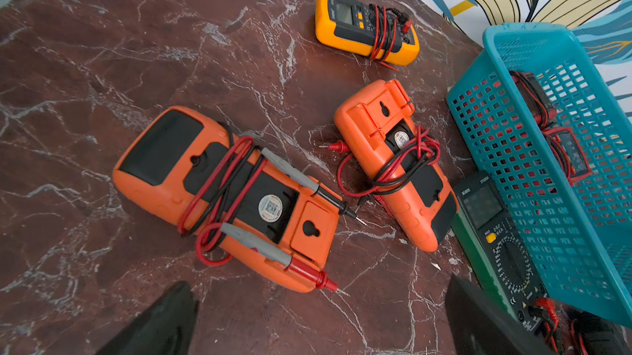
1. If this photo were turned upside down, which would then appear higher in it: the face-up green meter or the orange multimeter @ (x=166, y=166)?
the face-up green meter
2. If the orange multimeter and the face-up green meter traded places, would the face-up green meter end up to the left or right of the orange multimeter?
left
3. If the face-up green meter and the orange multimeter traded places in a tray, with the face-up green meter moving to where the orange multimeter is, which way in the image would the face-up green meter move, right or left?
left
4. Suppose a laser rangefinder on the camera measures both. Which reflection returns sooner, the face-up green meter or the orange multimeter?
the orange multimeter
